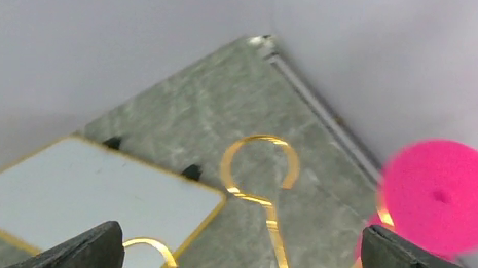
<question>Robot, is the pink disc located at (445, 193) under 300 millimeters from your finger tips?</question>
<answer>yes</answer>
